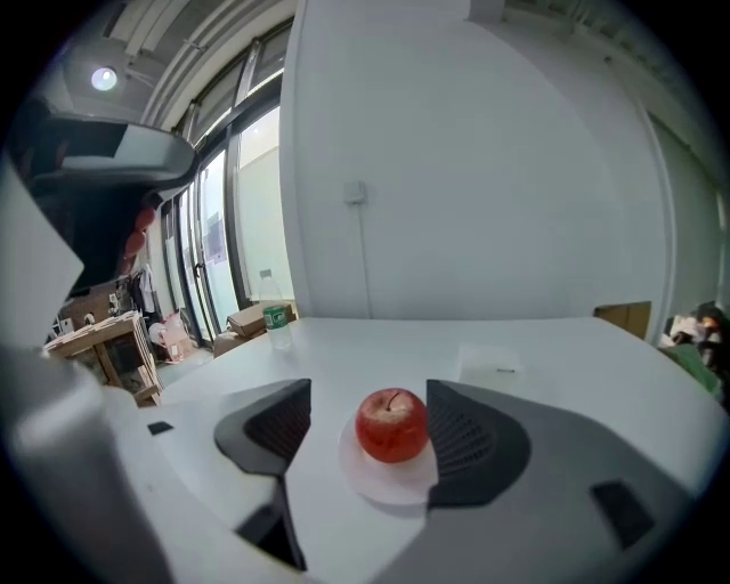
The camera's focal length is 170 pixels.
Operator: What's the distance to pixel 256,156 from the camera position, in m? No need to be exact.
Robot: 1.10 m.
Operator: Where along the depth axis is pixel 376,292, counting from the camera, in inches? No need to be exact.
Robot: 27 in.
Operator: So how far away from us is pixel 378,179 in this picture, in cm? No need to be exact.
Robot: 59 cm.
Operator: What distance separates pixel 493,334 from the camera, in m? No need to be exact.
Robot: 0.39 m.
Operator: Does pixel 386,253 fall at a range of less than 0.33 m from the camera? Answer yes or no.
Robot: No.
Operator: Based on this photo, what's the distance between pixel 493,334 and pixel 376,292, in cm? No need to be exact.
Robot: 44 cm.
